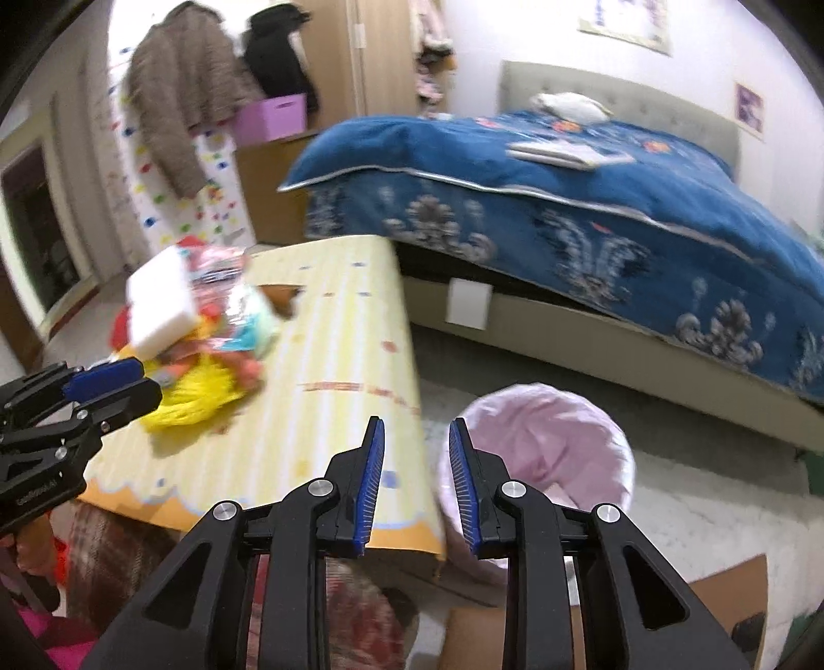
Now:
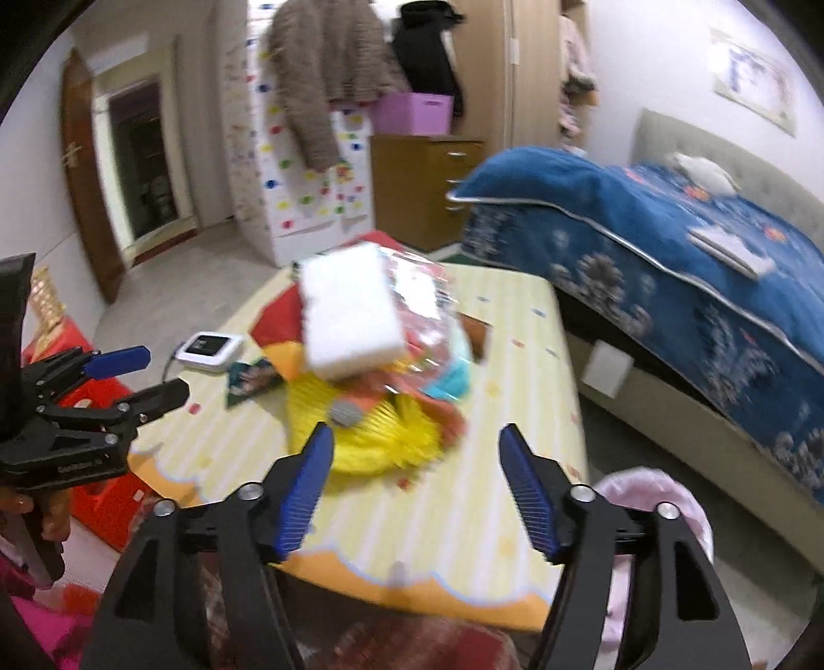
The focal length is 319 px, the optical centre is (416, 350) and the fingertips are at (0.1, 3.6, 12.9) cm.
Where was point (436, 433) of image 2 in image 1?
[230, 378]
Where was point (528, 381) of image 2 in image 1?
[333, 323]
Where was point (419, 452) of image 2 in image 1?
[221, 397]
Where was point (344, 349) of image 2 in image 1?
[149, 329]
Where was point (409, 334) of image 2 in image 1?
[204, 307]
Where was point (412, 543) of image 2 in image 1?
[228, 476]
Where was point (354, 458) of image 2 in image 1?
[172, 413]
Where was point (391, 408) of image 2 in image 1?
[196, 369]
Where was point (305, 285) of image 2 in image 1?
[130, 294]
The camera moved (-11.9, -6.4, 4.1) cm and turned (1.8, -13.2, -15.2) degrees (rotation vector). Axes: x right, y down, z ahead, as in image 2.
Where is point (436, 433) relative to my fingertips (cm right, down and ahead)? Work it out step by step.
Match in image 1: (230, 378)
Lens distortion: too large to triangulate
Depth by eye ≈ 22.5 cm
Right of the camera ≈ 1.5 cm
Down from the camera ≈ 6.0 cm
From the fingertips = (right, down, depth) - fingertips = (1.5, 6.0, 22.5) - (0.1, 3.6, 12.9) = (1.4, 2.4, 9.6) cm
Is that point where the fingertips would close? no
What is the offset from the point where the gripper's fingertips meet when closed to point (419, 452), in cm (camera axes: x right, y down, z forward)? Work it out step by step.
Match in image 1: (221, 397)
Lens distortion: too large to triangulate
Depth by eye ≈ 22.0 cm
Right of the camera ≈ 0.3 cm
Down from the camera ≈ 7.3 cm
From the fingertips = (right, down, depth) - fingertips = (0.3, 7.3, 22.0) - (0.1, 3.6, 12.9) = (0.2, 3.7, 9.1) cm
Is that point where the fingertips would close? no
